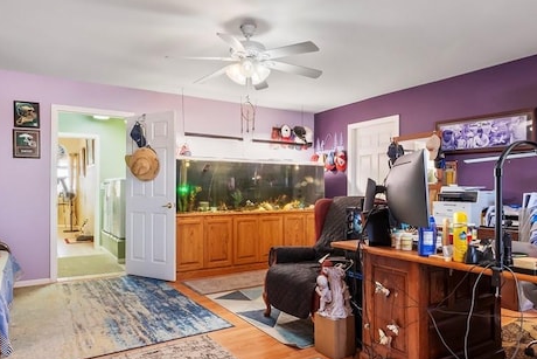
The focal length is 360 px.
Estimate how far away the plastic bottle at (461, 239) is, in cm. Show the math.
Edges: (460, 210), (460, 262)
True span ≈ 24.4 cm
Apparent span = 262 − 210 = 52 px
Distance = focal length × true span / apparent span = 360 × 24.4 / 52 = 168.9 cm
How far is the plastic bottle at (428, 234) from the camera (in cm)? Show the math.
Edges: (429, 216), (428, 256)
True span ≈ 20.7 cm
Apparent span = √((429 − 428)² + (256 − 216)²) = 40 px
Distance = focal length × true span / apparent span = 360 × 20.7 / 40 = 186.3 cm
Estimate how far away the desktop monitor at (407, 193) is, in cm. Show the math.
Edges: (411, 152), (414, 227)
True span ≈ 38.0 cm
Apparent span = √((414 − 411)² + (227 − 152)²) = 75 px
Distance = focal length × true span / apparent span = 360 × 38.0 / 75 = 182.4 cm
